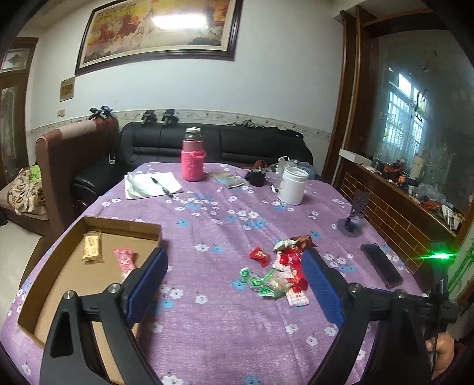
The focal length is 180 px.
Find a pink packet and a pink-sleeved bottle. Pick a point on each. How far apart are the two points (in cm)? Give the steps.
Pink packet: at (126, 261), depth ≈ 25.5 cm
Pink-sleeved bottle: at (193, 160), depth ≈ 59.1 cm
Difference in the image plane ≈ 24.0 cm
Depth difference = 59.1 - 25.5 = 33.6 cm
Straight-line distance = √(difference in the image plane² + depth difference²) = √(24.0² + 33.6²) = 41.3 cm
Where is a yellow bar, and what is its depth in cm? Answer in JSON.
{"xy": [92, 247], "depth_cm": 26.6}
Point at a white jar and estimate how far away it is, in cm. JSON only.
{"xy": [293, 184], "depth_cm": 54.4}
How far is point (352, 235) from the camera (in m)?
0.451
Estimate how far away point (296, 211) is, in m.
0.536
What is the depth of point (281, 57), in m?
1.373
